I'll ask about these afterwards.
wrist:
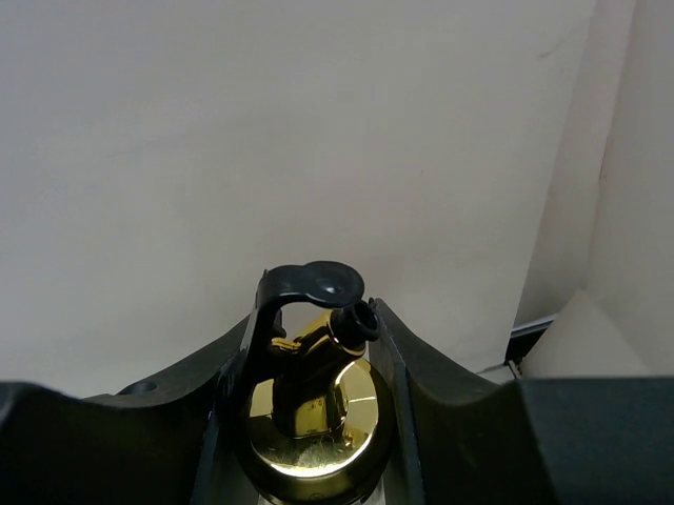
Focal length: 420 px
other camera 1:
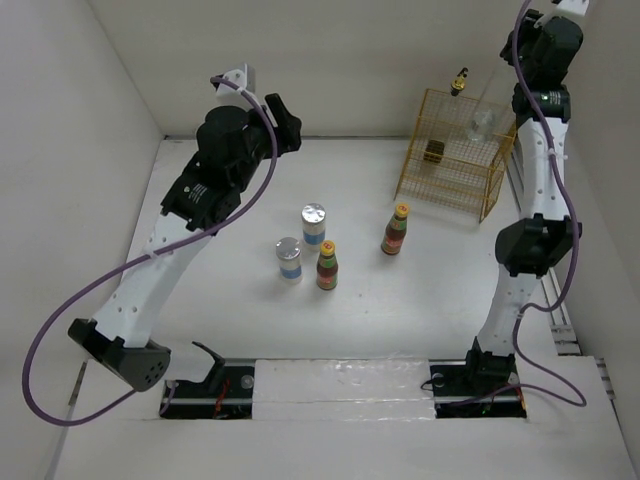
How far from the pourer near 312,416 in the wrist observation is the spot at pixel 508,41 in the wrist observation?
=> 0.268 meters
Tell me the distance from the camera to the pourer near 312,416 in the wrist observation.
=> 0.086 meters
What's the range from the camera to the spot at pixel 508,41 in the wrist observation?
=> 0.261 meters
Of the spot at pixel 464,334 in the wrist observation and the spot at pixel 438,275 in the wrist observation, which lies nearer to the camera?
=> the spot at pixel 438,275 in the wrist observation
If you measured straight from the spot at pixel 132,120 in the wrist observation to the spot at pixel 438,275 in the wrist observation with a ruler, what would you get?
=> 0.289 meters
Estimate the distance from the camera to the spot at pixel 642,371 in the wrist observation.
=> 0.411 meters
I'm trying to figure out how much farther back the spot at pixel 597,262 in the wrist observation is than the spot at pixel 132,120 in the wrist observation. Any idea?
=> 0.182 meters
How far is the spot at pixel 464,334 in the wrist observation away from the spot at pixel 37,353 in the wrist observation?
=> 0.438 meters
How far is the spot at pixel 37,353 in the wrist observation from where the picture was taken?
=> 0.370 meters
